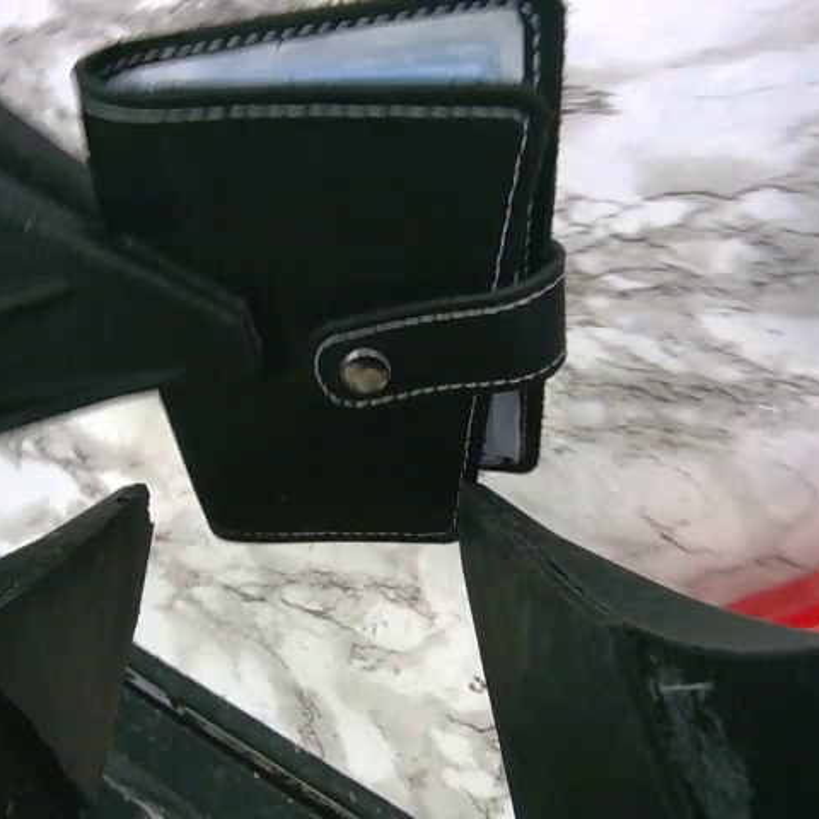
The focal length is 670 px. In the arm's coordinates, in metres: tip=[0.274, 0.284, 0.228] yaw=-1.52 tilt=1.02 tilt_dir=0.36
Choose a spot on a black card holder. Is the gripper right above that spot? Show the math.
Black card holder: at (374, 212)
Where the gripper would land: (319, 500)
Offset right in the image ≈ 0.032 m
Offset up in the image ≈ 0.049 m
Image right, in the arm's axes = (cos(yaw), sin(yaw)) = (cos(-1.52), sin(-1.52)) = (0.051, -0.999)
Image up, in the arm's axes = (-sin(yaw), cos(yaw)) = (0.999, 0.051)
Move = offset right × image right + offset up × image up = 0.032 × (0.051, -0.999) + 0.049 × (0.999, 0.051) = (0.051, -0.029) m
Goal = tip + move = (0.274, 0.284) + (0.051, -0.029) = (0.325, 0.255) m
Distance to move = √(0.051² + (-0.029)²) = 0.059 m
Lined up (within 0.02 m)? 0.059 ≥ 0.02, so no
